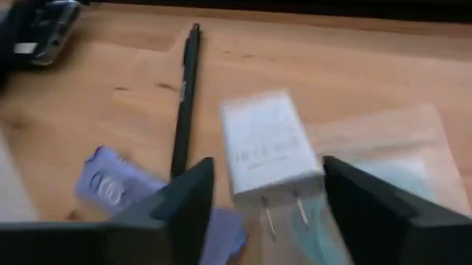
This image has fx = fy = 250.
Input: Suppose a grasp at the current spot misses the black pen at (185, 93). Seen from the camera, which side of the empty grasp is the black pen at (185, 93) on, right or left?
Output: left
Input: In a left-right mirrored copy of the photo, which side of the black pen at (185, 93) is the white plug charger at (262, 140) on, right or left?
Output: left
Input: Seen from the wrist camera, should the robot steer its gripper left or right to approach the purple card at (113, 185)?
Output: left
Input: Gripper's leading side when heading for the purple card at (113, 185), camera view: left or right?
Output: left
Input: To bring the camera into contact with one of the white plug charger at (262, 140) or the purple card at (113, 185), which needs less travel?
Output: the white plug charger
